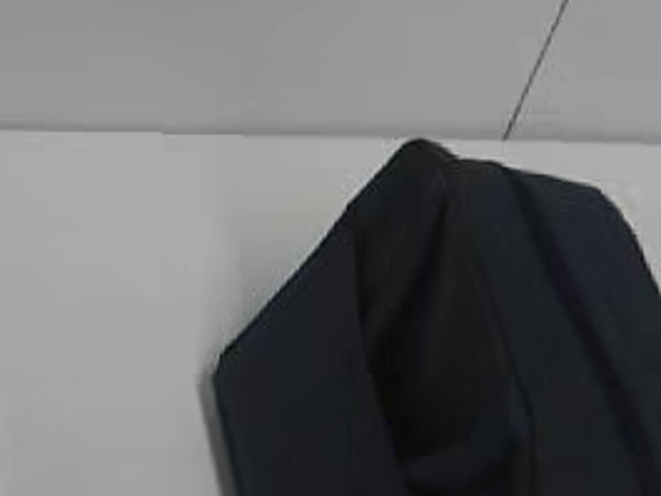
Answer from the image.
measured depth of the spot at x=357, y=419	0.44 meters
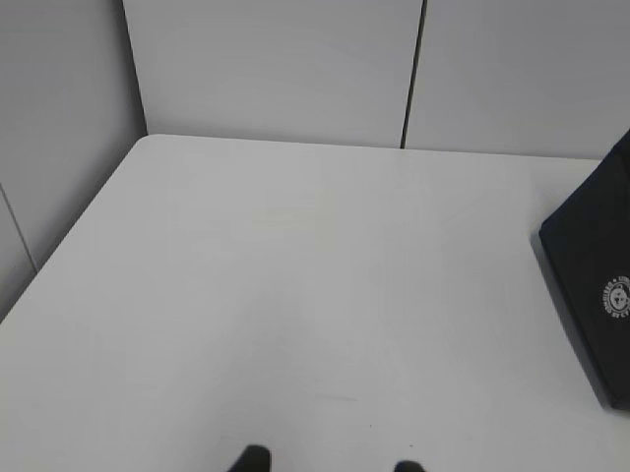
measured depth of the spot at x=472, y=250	0.51 meters
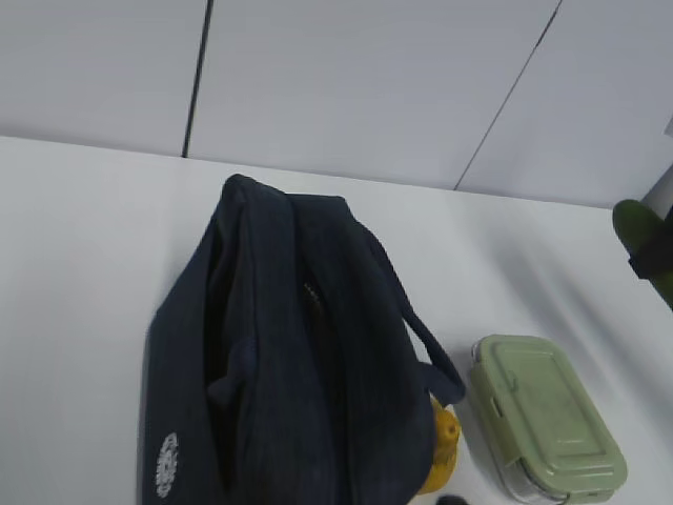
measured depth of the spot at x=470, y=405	0.45 meters
